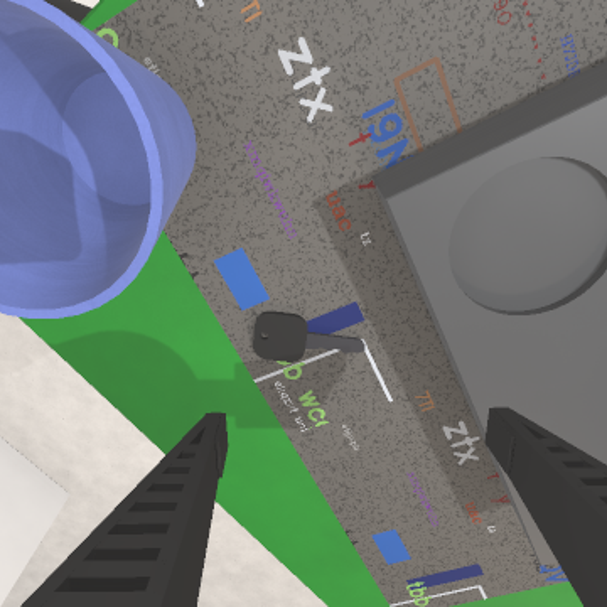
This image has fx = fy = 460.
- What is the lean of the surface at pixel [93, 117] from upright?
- around 90°
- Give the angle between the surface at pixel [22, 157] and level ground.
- around 81°
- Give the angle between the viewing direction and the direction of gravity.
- around 25°
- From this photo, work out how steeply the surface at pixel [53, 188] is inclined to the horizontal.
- around 81°
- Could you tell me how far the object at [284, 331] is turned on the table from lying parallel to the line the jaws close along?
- around 7°
